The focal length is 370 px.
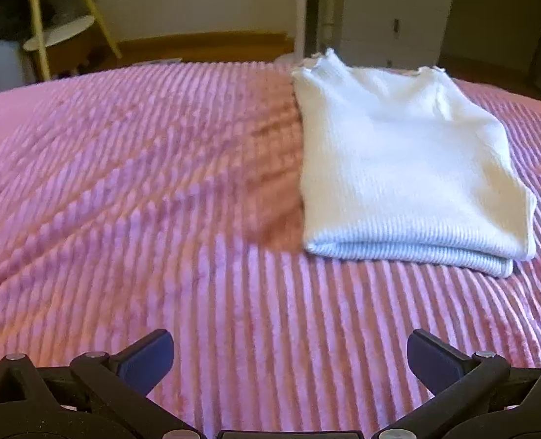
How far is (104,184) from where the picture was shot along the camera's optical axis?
31.5 cm

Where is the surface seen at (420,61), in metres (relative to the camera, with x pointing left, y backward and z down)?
(-0.573, -1.248, -0.628)

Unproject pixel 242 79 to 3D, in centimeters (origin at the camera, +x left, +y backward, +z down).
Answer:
(3.7, -44.4, -17.9)

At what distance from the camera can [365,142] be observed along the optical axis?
11.86 inches

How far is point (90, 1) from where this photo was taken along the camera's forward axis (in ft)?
4.723

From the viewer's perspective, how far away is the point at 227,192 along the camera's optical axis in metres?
0.312

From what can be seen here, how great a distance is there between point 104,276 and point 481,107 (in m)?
0.469

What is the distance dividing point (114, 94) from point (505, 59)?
190.7cm

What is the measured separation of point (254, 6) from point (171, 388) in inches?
70.54

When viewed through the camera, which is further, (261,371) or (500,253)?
(500,253)

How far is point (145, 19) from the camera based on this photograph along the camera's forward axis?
1634 millimetres

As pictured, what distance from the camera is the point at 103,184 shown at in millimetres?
315

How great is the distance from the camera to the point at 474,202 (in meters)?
0.269

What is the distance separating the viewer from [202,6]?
5.200ft

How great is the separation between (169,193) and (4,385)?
256 millimetres

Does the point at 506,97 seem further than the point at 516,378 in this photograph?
Yes

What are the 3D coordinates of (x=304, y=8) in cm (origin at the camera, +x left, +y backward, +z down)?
(-12.3, -130.1, -85.5)

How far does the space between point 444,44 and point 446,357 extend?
1900 millimetres

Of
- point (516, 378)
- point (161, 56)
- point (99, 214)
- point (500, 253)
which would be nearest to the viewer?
point (516, 378)

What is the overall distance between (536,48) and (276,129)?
6.259 ft

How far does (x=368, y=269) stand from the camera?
262 millimetres

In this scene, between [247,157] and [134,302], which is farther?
[247,157]

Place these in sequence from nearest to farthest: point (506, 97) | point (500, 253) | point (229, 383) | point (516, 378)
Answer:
point (516, 378) → point (229, 383) → point (500, 253) → point (506, 97)
